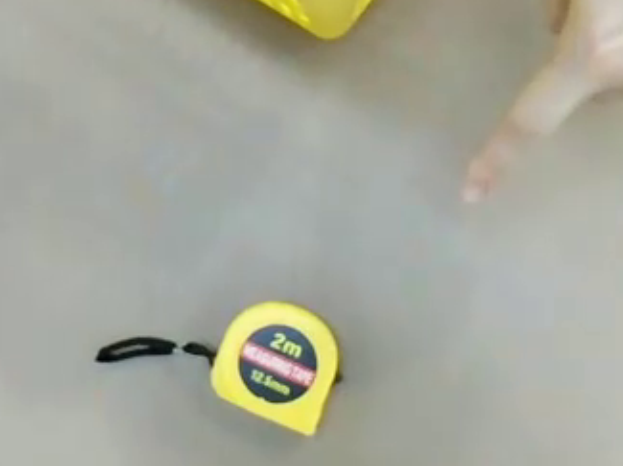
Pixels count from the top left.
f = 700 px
[request] Grasp planning: width of the small yellow plastic tape measure located at <275, 367>? Answer in a sentence.
[reply] The width of the small yellow plastic tape measure located at <275, 367> is 0.058m.
[request] Estimate depth: the small yellow plastic tape measure located at <275, 367>. Answer in a sentence.
[reply] The small yellow plastic tape measure located at <275, 367> sits 0.341m from the camera.
